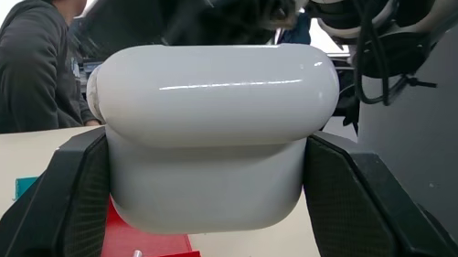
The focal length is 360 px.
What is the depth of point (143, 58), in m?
0.080
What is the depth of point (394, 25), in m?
0.314
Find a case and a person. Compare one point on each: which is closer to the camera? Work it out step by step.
Case: pixel (209, 133), depth ≈ 7.9 cm
Person: pixel (40, 51), depth ≈ 85.4 cm
Comparison: 7.9 < 85.4
Answer: case
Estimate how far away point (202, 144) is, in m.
0.082
